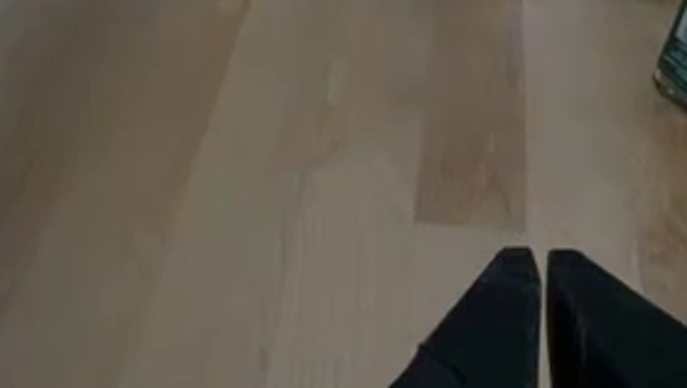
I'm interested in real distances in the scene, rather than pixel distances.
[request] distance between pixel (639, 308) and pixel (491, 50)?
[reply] About 29.2cm.
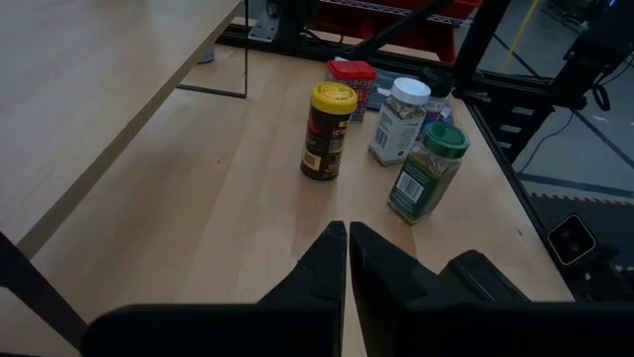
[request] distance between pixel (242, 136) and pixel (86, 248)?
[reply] About 21.7cm.
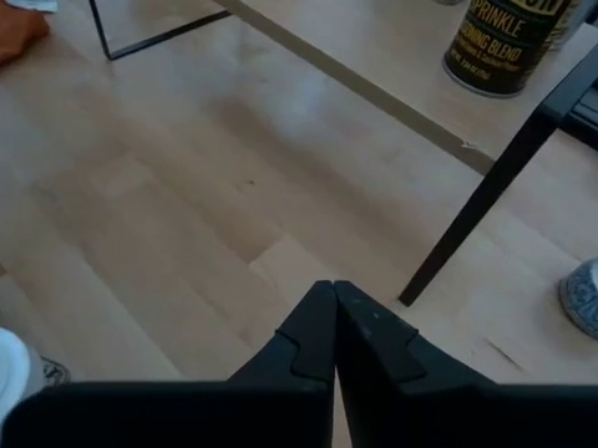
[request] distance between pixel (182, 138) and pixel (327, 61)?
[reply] About 19.5cm.
